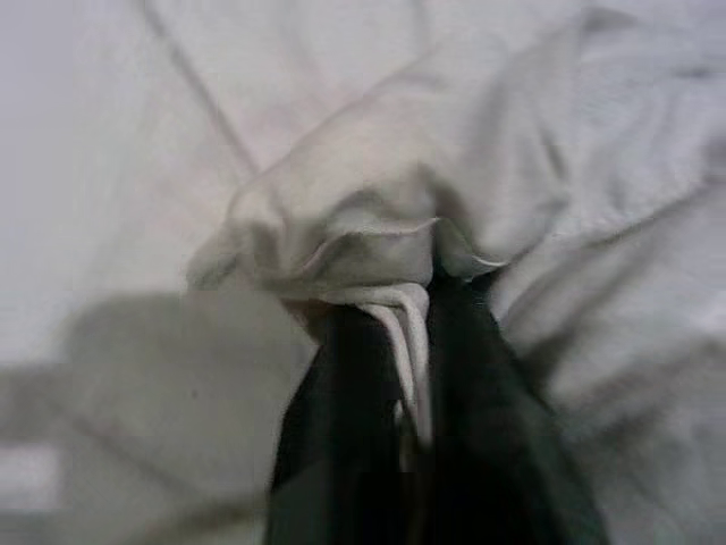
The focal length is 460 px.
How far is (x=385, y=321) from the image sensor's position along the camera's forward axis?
68 mm

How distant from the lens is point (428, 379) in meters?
0.07

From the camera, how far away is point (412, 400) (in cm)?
7.0

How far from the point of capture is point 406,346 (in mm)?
67
